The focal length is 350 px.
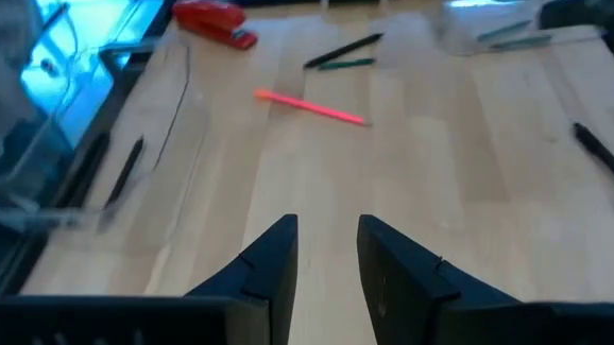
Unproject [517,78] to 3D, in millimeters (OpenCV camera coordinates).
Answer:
(290, -130, 477)

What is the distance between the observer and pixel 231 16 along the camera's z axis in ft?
1.838

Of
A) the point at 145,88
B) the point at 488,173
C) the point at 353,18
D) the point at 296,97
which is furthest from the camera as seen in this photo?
the point at 353,18

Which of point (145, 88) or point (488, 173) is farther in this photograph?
point (145, 88)

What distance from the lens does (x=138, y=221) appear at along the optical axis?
1.324 ft

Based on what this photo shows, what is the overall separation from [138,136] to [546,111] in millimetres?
549

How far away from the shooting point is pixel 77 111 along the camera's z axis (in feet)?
1.716

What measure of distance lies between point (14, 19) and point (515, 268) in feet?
2.807

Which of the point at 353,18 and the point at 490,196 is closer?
the point at 490,196

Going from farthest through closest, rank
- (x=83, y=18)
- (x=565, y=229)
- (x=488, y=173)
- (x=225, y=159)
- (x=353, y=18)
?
(x=83, y=18)
(x=353, y=18)
(x=225, y=159)
(x=488, y=173)
(x=565, y=229)

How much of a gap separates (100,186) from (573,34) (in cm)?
70.8

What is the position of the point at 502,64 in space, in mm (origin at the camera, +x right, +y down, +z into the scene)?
(281, -156, 498)

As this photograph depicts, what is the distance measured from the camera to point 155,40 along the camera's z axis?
0.625 metres

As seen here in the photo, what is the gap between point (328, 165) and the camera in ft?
1.390

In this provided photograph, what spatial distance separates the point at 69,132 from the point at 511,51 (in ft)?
2.167

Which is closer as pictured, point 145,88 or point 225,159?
point 225,159

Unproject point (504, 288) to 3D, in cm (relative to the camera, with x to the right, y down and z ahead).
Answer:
(18.1, 10.7, 31.8)

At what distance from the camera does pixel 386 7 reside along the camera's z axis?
0.618 m

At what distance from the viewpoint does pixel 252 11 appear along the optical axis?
664 millimetres

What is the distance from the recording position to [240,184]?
0.421 meters

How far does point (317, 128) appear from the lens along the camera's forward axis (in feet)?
1.513

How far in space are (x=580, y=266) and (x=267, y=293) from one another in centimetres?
37.7

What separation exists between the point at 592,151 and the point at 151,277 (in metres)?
0.508
